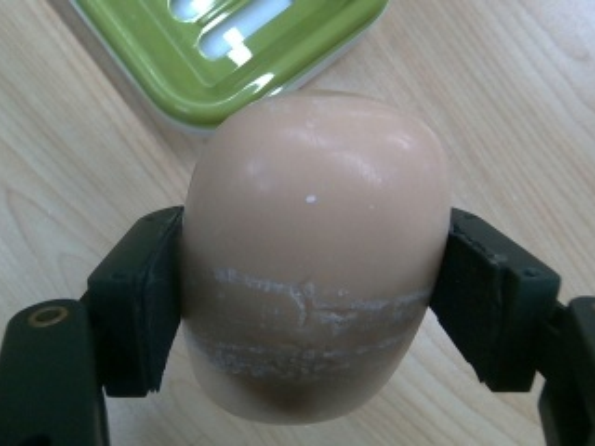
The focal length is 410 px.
What's the depth of the dish at pixel (158, 77) in this frame?
I'd estimate 12.1 centimetres.
Which one is deeper in the image, the point at (484, 110) or the point at (383, 136)?
The point at (484, 110), it's more distant.
How far away from the viewer does the point at (449, 352) sit?
17.5 centimetres from the camera.
Along the camera's viewing axis, how much farther is the point at (145, 131) than the point at (170, 307)?
7.3 centimetres.
How far apart, point to point, are the point at (449, 352) and the dish at pixel (158, 77)?
About 15.6 centimetres apart.
Estimate how far from the lens the point at (404, 370) is.
17.3 centimetres from the camera.
What is the distance between the camera and the point at (523, 166)?
Around 17.7 centimetres.
